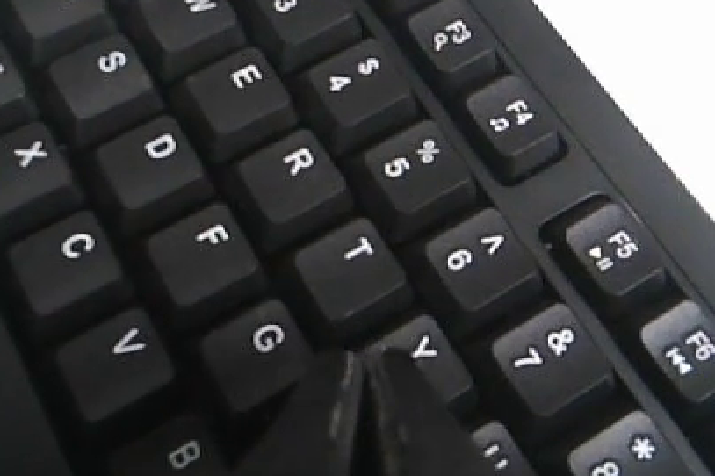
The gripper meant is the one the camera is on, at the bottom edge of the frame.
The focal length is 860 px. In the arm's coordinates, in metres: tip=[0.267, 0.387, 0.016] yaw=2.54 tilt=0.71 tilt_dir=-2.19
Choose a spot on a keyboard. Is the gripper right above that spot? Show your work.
Keyboard: at (171, 115)
Spot straight below the gripper: (361, 463)
Error right in the image: about -0.034 m
Error up in the image: about 0.058 m
Image right, in the arm's axes = (cos(yaw), sin(yaw)) = (cos(2.54), sin(2.54)) = (-0.824, 0.566)
Image up, in the arm's axes = (-sin(yaw), cos(yaw)) = (-0.566, -0.824)
Move = error right * image right + error up * image up = -0.034 * (-0.824, 0.566) + 0.058 * (-0.566, -0.824) = (-0.005, -0.067) m
Goal = tip + move = (0.267, 0.387) + (-0.005, -0.067) = (0.262, 0.320) m
Length of the move = sqrt((-0.005)^2 + (-0.067)^2) = 0.067 m
Lined up (within 0.02 m)? 0.067 >= 0.02, so no
